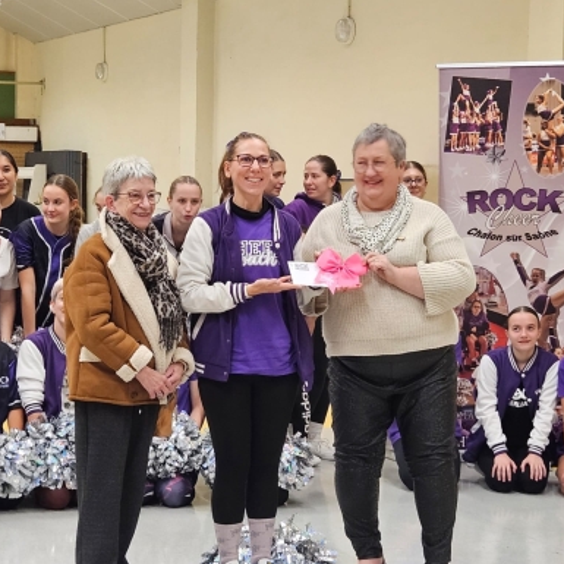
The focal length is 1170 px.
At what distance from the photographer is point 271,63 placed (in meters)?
10.8

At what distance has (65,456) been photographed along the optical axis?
15.7 ft

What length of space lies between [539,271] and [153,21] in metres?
8.03

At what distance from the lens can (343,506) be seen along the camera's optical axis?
3.85 metres

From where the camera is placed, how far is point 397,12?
9210mm

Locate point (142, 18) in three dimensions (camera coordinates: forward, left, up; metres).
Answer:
(12.99, 1.54, 2.92)

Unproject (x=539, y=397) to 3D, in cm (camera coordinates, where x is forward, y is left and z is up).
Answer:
(557, -122, -55)

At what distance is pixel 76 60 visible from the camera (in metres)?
14.5

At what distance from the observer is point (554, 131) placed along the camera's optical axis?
225 inches

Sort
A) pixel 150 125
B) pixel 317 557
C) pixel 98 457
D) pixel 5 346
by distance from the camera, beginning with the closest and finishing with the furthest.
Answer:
pixel 98 457, pixel 317 557, pixel 5 346, pixel 150 125

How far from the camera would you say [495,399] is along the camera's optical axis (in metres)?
5.56

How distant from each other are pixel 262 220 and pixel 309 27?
22.5ft

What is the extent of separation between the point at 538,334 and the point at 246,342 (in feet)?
8.30

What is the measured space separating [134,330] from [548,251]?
2922mm

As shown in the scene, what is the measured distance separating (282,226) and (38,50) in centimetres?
1259

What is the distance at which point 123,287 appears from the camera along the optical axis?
3.36 m

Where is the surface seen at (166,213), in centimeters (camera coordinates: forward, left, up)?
(547, 54, 32)

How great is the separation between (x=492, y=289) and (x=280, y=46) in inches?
213

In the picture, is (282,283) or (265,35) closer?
(282,283)

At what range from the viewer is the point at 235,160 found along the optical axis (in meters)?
3.59

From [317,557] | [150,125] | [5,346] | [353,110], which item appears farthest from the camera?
[150,125]

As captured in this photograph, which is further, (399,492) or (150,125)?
(150,125)

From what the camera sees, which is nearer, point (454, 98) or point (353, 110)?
point (454, 98)
